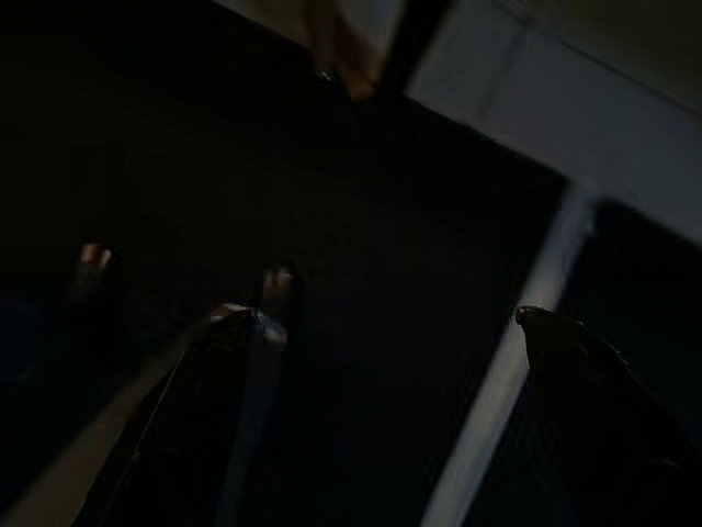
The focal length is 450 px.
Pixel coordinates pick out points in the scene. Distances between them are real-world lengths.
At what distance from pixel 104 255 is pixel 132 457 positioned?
0.65 m

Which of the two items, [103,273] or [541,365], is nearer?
[541,365]

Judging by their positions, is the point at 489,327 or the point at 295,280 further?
the point at 489,327

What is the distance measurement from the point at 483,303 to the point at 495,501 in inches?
12.32

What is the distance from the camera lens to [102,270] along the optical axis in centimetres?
63.4

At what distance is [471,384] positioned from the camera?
698 mm

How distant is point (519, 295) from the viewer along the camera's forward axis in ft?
2.31

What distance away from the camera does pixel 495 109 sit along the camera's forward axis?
69.9 centimetres

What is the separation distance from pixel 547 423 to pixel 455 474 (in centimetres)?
68.3

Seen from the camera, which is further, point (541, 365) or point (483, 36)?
point (483, 36)

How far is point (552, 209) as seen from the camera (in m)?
0.71

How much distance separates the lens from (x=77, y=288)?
2.064 feet

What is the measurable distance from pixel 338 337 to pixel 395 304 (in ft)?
0.33

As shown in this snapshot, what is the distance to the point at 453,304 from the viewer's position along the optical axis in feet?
2.29

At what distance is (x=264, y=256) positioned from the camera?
0.67 meters

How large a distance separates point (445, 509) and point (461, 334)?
0.895ft

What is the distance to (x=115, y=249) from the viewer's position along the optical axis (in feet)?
2.12

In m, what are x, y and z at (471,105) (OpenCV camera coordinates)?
(0.196, -0.244, 0.693)

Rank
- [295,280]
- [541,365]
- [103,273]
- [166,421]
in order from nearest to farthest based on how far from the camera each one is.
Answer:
1. [166,421]
2. [541,365]
3. [295,280]
4. [103,273]

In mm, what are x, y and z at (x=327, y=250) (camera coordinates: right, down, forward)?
(-28, -17, 677)

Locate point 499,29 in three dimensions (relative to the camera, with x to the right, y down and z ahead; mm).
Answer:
(244, -368, 699)

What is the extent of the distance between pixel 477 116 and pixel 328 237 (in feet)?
0.99

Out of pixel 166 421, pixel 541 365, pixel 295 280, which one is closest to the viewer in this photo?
pixel 166 421
